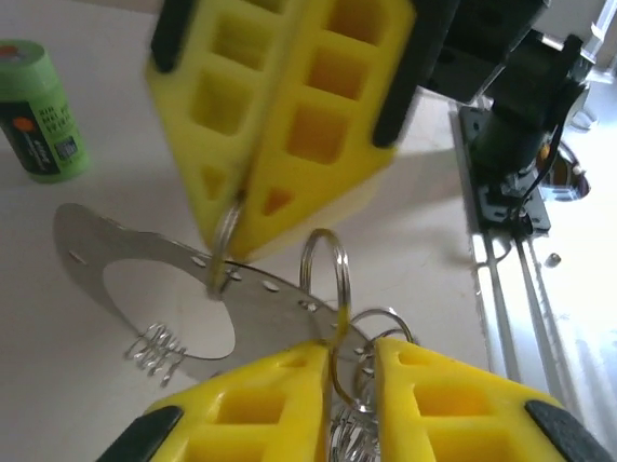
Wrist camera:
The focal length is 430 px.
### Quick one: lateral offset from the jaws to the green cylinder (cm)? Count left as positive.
24.2

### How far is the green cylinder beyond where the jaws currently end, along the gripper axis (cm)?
24.8

